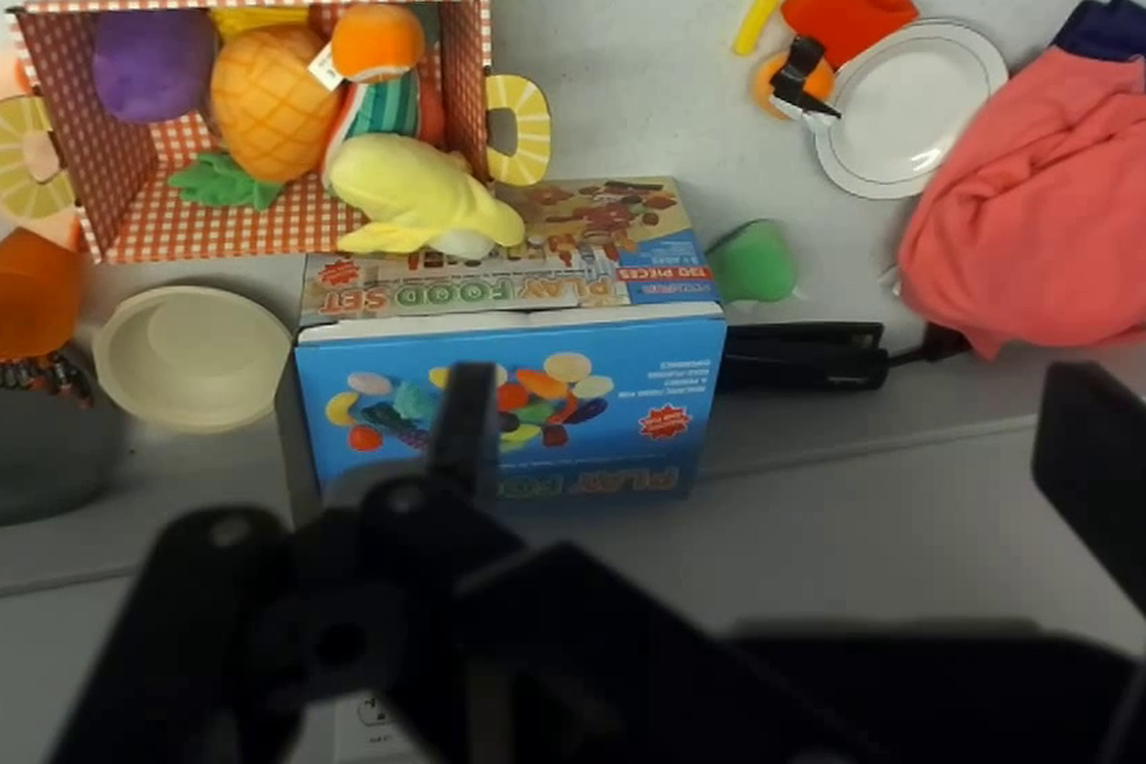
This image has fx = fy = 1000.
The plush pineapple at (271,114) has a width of 0.08m.
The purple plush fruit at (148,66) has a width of 0.07m.
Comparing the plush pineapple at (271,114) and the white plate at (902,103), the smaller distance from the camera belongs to the plush pineapple.
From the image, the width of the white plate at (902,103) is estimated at 0.15m.
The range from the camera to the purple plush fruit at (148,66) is 0.60m.
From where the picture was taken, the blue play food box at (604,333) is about 0.64m away.
